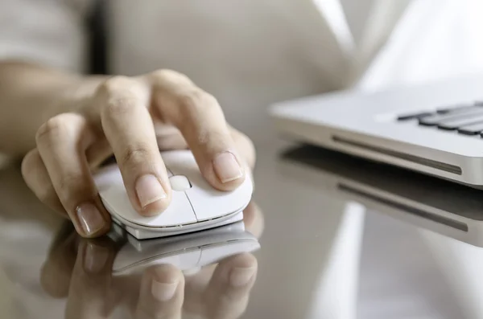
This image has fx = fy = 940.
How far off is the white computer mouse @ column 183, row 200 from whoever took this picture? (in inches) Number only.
15
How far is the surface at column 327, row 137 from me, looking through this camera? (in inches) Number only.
20
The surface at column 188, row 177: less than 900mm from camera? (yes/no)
Yes
